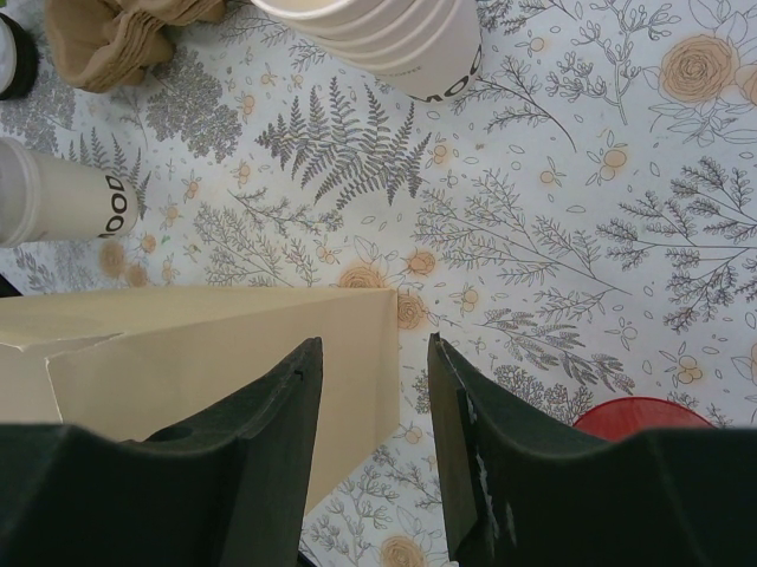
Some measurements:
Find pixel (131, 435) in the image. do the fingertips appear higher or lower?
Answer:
In the image, the fingertips appear higher than pixel (131, 435).
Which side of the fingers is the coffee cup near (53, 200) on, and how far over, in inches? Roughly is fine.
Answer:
From here, 10 in left.
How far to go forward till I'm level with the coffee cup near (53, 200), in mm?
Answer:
Approx. 215 mm.
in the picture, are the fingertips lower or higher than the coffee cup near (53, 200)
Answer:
The fingertips are lower in the picture.
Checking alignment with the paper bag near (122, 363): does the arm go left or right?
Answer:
Left for the paper bag near (122, 363).
